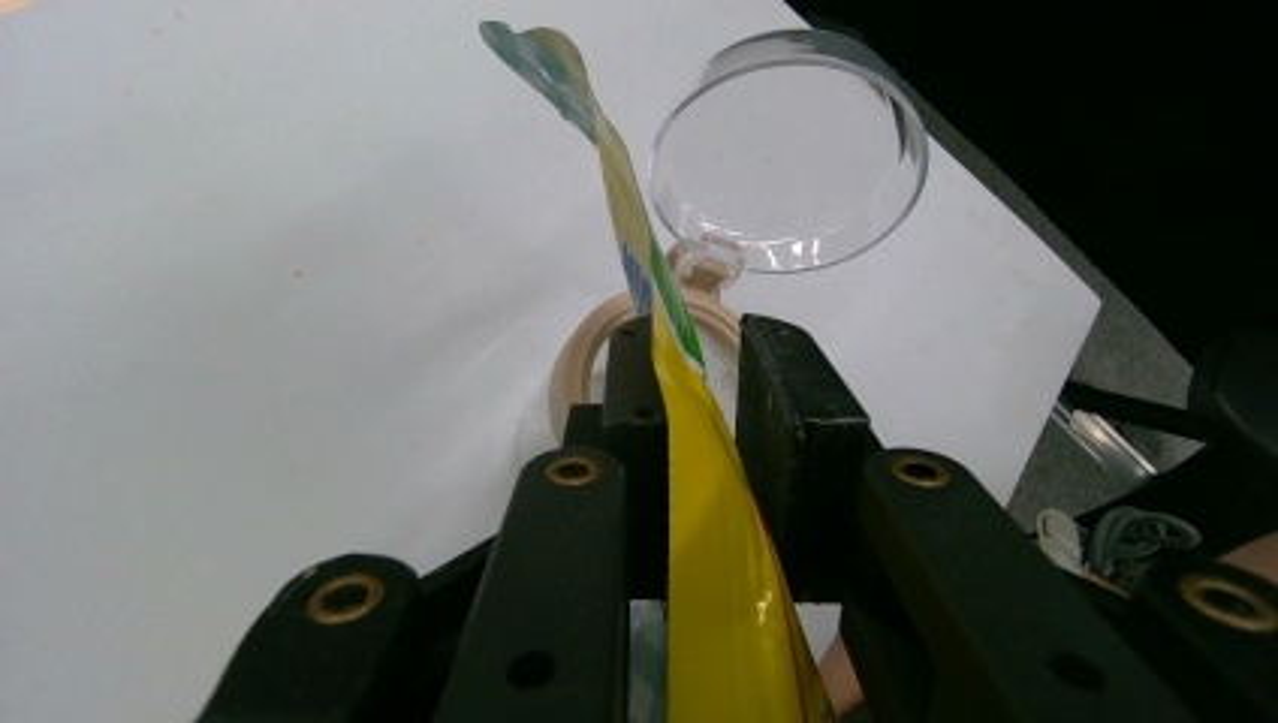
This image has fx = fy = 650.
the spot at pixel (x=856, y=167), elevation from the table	14.9 cm
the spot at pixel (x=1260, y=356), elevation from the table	6.6 cm
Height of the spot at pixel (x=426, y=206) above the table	0.0 cm
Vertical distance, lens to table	28.2 cm
